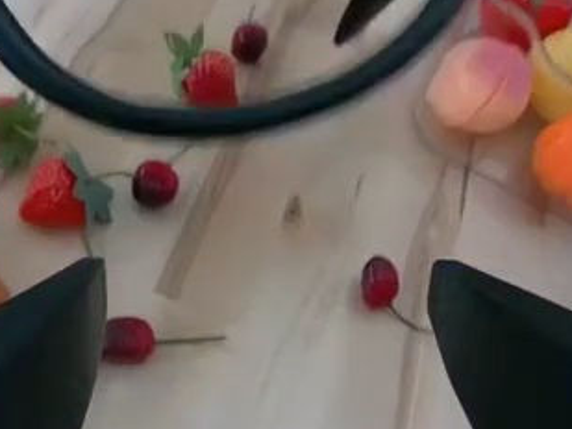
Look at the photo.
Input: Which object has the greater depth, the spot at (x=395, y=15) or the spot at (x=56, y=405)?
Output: the spot at (x=395, y=15)
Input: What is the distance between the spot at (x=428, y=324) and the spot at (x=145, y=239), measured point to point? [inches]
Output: about 5.5 inches
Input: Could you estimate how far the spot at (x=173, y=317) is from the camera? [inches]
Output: about 10.6 inches
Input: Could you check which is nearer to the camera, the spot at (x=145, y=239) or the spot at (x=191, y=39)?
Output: the spot at (x=145, y=239)
